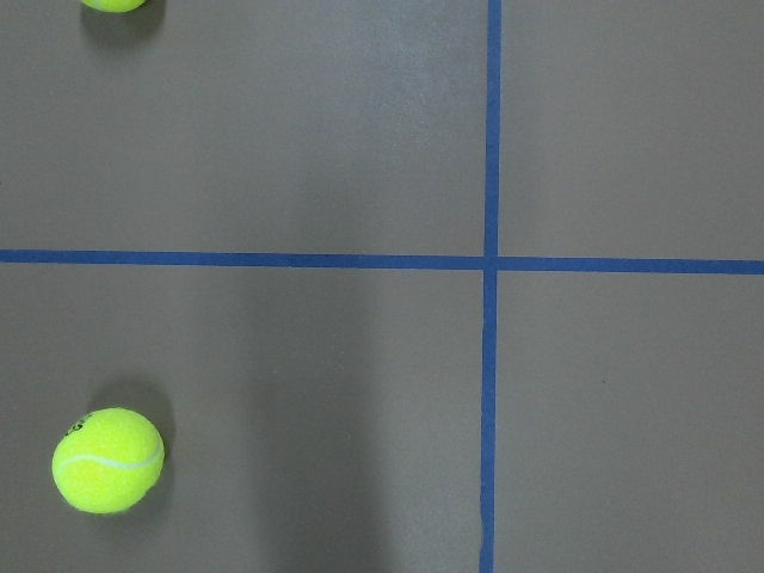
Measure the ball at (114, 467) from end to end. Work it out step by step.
True size ≈ 6.6 cm
Endpoints: (72, 425), (143, 496)
Size in pixels = sqrt((143 - 72)^2 + (496 - 425)^2) = 100 px
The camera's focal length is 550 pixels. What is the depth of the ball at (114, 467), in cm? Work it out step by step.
Distance = focal length * true size / size in pixels = 550 * 6.6 / 100 = 36.3 cm
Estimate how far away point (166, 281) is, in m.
0.419
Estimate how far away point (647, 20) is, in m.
0.409
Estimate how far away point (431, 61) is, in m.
0.417
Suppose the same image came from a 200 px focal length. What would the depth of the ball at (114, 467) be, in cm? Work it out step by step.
Distance = focal length * true size / size in pixels = 200 * 6.6 / 100 = 13.2 cm
